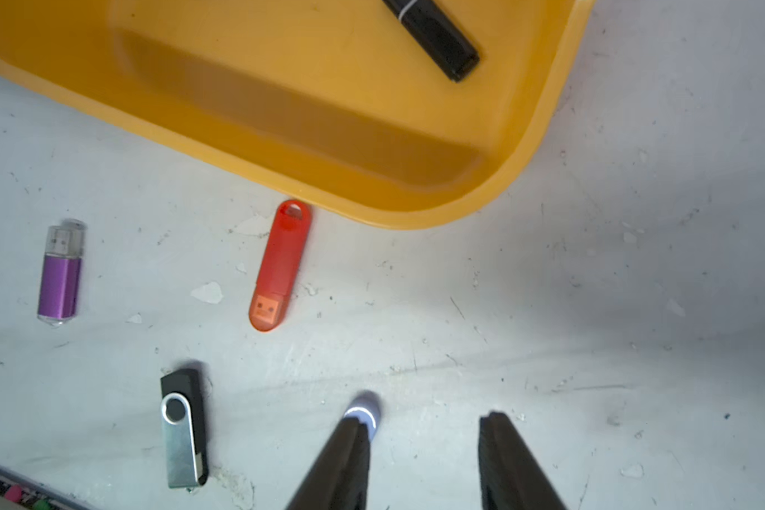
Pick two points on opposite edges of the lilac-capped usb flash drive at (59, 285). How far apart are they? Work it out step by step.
Actual size ≈ 5.5 cm
Edges: (55, 325), (66, 222)
Size in the image = √((66 − 55)² + (325 − 222)²) = 104 px
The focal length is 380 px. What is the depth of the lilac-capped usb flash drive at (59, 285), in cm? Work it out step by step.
Distance = focal length × actual size / size in the image = 380 × 5.5 / 104 = 20.1 cm
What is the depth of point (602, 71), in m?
0.180
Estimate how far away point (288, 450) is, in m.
0.196
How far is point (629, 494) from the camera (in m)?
0.175
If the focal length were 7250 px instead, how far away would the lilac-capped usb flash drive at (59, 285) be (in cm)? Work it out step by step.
Distance = focal length × actual size / size in the image = 7250 × 5.5 / 104 = 383.4 cm
